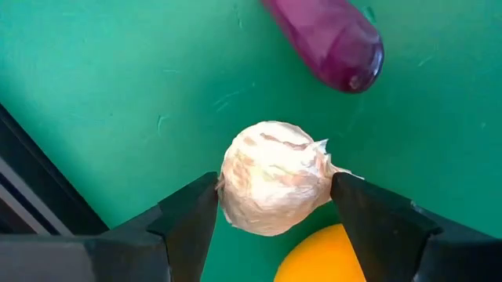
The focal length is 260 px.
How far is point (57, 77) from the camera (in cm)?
12.0
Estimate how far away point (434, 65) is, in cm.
10.1
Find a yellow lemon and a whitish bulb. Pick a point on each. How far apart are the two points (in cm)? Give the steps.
Yellow lemon: at (321, 259), depth ≈ 10.8 cm
Whitish bulb: at (278, 168), depth ≈ 10.1 cm
Gap across the image ≈ 4.4 cm
Depth gap = 10.8 - 10.1 = 0.7 cm
Straight-line distance = √(gap across the image² + depth gap²) = √(4.4² + 0.7²) = 4.5 cm
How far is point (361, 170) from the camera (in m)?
0.124
